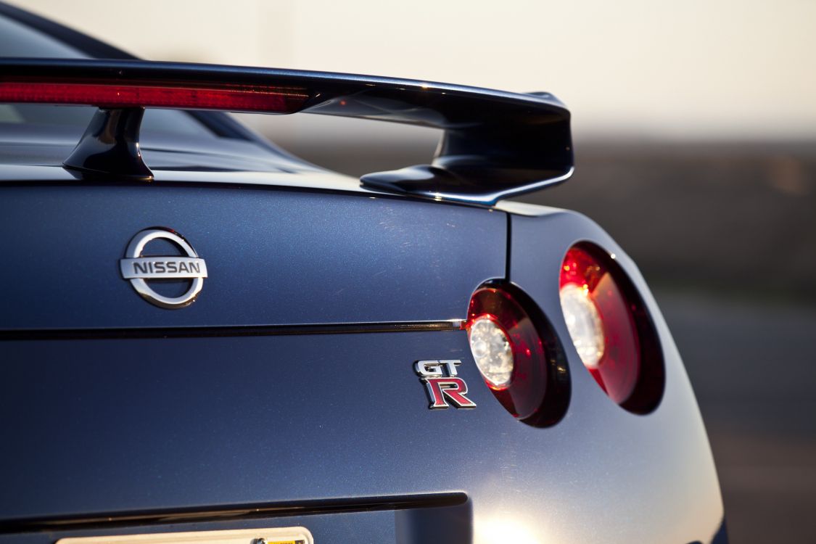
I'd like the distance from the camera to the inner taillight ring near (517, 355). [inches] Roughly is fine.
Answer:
60
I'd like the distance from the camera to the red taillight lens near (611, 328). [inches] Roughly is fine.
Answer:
64
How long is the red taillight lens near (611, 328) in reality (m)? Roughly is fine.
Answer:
0.20
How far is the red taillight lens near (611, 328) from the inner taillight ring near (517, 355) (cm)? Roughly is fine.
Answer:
16
